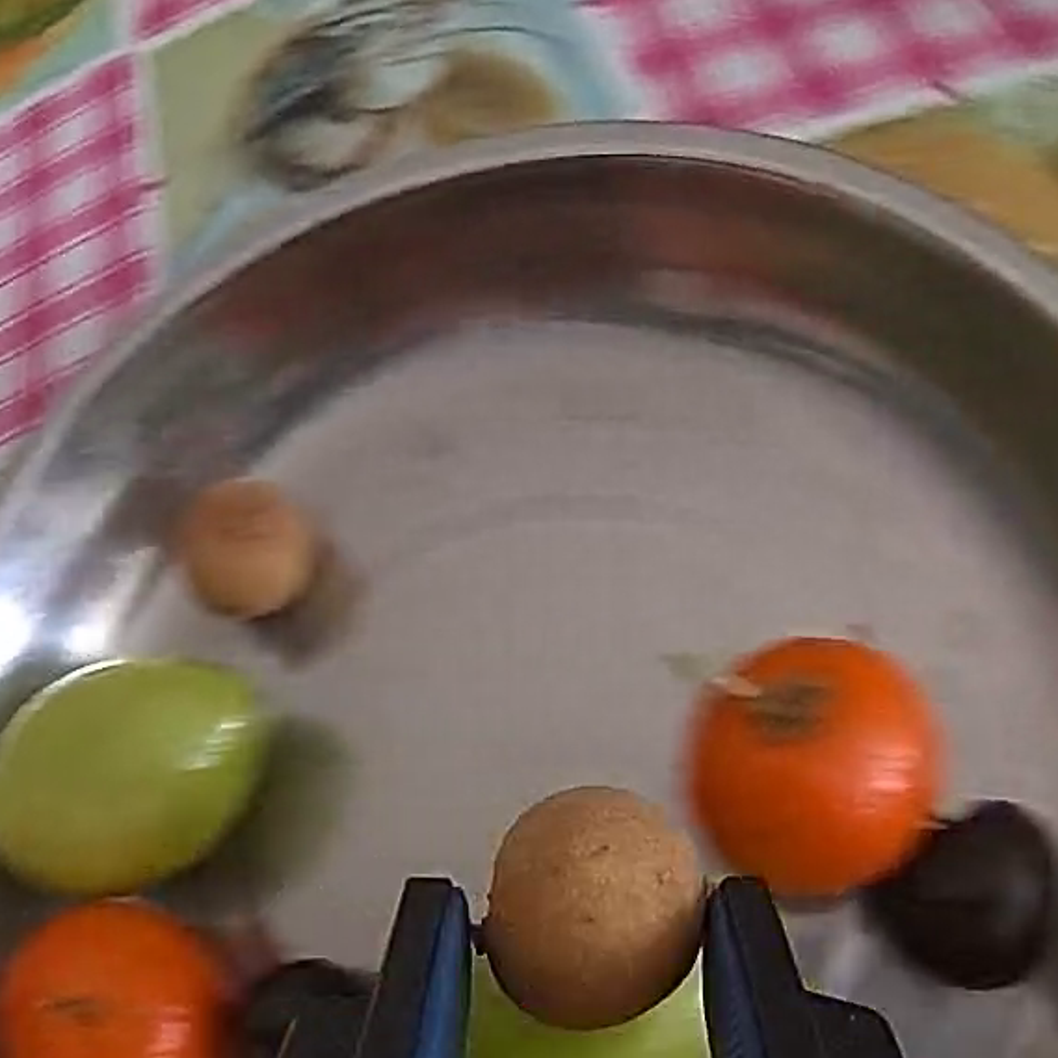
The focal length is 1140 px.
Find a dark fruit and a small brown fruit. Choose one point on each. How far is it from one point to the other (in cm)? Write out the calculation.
Dark fruit: pixel (971, 891), depth ~ 15.1 cm
Small brown fruit: pixel (250, 547), depth ~ 19.6 cm
Difference in the image plane ~ 12.4 cm
Depth difference = 19.6 - 15.1 = 4.5 cm
Straight-line distance = sqrt(difference in the image plane**2 + depth difference**2) = sqrt(12.4**2 + 4.5**2) = 13.2 cm
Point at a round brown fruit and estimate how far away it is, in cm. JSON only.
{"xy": [594, 910], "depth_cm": 11.3}
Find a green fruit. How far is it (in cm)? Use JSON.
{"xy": [125, 776], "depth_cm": 17.5}
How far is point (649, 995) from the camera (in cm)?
11.6
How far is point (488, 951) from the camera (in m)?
0.119
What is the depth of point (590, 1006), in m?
0.114
